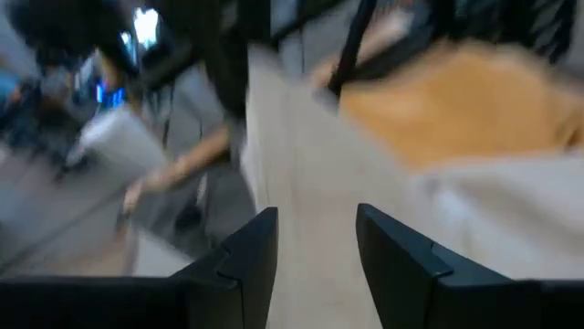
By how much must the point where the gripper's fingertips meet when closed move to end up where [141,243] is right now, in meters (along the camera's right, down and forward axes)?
(-0.121, 0.036, 0.104)

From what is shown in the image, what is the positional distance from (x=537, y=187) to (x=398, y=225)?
0.285 m

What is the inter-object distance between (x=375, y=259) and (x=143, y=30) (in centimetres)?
19.3

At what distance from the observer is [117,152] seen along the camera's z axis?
2.383 metres

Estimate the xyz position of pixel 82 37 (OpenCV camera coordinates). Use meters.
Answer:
(-0.116, -0.071, 0.159)

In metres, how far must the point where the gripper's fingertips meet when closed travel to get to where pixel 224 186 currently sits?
0.383

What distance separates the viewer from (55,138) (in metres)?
3.572

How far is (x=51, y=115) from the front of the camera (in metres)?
3.433

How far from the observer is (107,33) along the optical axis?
166mm

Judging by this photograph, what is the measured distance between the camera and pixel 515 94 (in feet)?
1.074

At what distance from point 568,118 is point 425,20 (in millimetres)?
309

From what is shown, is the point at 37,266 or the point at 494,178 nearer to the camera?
the point at 494,178

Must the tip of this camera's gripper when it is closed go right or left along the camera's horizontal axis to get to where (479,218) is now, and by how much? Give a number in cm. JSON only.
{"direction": "right", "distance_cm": 17.5}

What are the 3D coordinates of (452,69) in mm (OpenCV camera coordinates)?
(209, -129, 388)

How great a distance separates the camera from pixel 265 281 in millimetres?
71

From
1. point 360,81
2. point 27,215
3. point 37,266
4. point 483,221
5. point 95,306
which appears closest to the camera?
point 95,306

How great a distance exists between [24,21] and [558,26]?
2.457ft

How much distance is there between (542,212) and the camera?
10.73 inches

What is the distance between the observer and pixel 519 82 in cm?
32.7

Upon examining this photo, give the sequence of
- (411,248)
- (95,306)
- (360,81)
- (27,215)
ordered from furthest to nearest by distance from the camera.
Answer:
(27,215) → (360,81) → (411,248) → (95,306)

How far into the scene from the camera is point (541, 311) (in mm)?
36

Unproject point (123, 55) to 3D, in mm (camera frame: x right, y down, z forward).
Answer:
(-113, -74, 193)

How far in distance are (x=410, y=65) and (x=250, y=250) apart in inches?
21.49

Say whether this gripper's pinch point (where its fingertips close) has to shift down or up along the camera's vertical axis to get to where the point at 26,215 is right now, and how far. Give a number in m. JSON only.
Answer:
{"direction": "down", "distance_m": 0.549}

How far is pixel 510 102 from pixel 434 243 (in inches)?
13.52

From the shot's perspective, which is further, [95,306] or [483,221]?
[483,221]

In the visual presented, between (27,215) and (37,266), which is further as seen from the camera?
(27,215)
